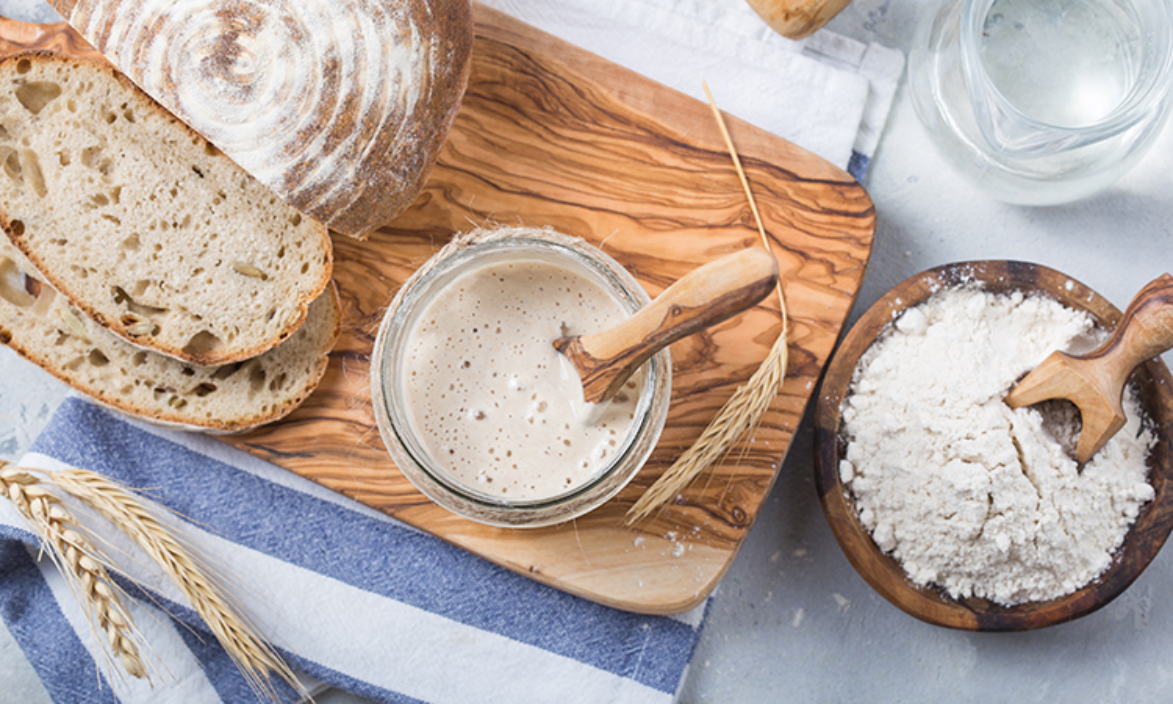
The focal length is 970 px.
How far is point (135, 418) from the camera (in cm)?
39.5
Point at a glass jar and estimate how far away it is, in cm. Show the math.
Location: (415, 441)
Edges: (462, 241), (559, 520)
Size in pixels = √((559 - 462)² + (520 - 241)²) = 295 px
Physical size ≈ 10.3 cm
Depth = focal length · physical size / size in pixels = 970 · 10.3 / 295 = 33.9 cm
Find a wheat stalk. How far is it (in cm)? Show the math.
Location: (738, 402)
Edges: (654, 512), (707, 86)
Size in pixels = √((707 - 654)² + (512 - 86)²) = 429 px
Physical size ≈ 16.1 cm
Depth = focal length · physical size / size in pixels = 970 · 16.1 / 429 = 36.4 cm
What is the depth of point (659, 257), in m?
0.384
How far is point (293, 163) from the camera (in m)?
0.351
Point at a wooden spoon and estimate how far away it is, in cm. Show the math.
Location: (670, 319)
Edges: (579, 373), (773, 258)
Size in pixels = √((773 - 579)² + (373 - 258)²) = 226 px
Physical size ≈ 6.6 cm
Depth = focal length · physical size / size in pixels = 970 · 6.6 / 226 = 28.3 cm
